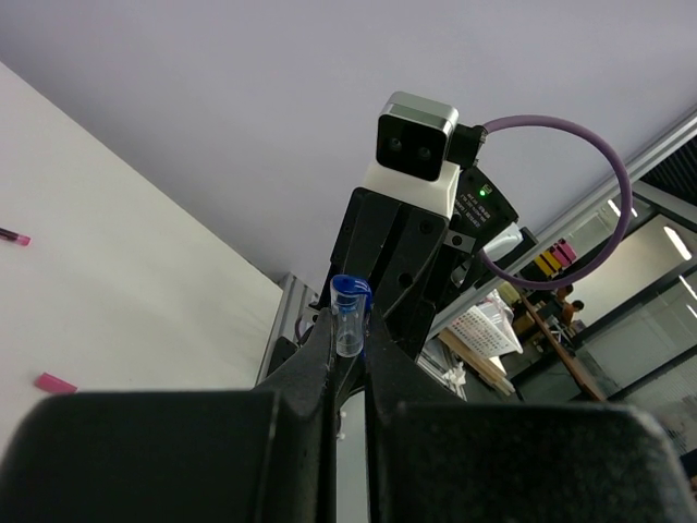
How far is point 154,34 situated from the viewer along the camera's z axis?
66.8 centimetres

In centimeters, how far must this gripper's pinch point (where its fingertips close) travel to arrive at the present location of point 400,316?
10.7

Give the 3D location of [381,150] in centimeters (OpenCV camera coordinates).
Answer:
(1.6, -6.7, 25.3)

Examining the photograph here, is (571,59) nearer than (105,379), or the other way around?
(105,379)

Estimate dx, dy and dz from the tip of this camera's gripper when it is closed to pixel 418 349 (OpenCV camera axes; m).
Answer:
(0.040, 0.033, 0.107)

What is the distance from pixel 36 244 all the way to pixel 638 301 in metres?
5.110

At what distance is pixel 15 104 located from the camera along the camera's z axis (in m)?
0.590

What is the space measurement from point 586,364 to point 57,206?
4873 millimetres

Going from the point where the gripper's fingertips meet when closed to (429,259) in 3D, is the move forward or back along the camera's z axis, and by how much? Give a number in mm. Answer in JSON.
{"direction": "forward", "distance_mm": 89}

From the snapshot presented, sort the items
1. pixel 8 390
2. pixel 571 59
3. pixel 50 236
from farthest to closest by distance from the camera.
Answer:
pixel 571 59 → pixel 50 236 → pixel 8 390

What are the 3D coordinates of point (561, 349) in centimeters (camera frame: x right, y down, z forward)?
(169.9, 70.7, 349.3)

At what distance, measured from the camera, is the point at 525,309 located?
14.418ft

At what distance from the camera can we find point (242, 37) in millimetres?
669

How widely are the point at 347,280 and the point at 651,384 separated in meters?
4.874

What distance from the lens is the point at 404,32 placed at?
66.1 centimetres

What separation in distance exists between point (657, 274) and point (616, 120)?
4547 mm

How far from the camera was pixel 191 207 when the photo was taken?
795mm

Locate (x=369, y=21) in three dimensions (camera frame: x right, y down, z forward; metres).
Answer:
(0.023, -0.374, 0.655)

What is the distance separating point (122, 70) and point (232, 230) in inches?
12.53

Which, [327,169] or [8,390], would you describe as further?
[327,169]

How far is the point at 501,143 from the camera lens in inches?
29.07

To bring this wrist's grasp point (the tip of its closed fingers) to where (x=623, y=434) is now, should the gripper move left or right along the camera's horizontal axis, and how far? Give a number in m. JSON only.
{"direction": "right", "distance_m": 0.022}

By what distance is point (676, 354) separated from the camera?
393.5 cm

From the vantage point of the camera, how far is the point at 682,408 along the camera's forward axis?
3.733 meters

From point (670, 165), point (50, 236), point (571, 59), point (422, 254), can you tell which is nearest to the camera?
point (422, 254)

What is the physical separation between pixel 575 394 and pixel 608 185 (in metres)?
3.857

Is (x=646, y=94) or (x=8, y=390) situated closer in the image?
(x=8, y=390)
